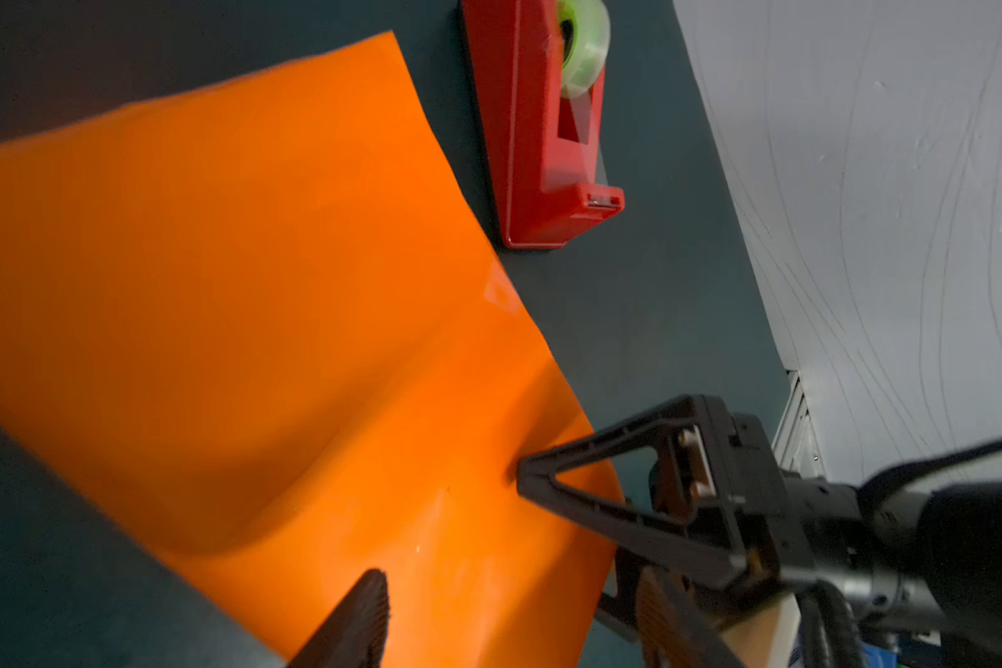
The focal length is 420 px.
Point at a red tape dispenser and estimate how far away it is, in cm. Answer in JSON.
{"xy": [537, 84], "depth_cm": 22.9}
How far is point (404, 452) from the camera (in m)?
0.14
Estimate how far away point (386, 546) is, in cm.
13.0
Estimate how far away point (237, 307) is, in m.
0.11
